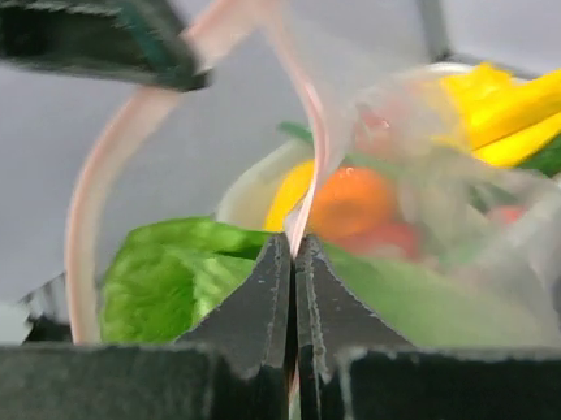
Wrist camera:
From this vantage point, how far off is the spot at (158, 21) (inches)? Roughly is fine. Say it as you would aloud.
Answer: Seven inches.
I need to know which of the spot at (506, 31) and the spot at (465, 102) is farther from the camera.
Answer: The spot at (506, 31).
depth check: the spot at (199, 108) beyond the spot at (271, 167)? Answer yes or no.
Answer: Yes.
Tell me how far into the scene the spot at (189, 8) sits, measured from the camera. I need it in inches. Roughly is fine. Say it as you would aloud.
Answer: Thirty inches.
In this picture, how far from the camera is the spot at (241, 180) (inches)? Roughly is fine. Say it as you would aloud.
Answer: Twenty-three inches.
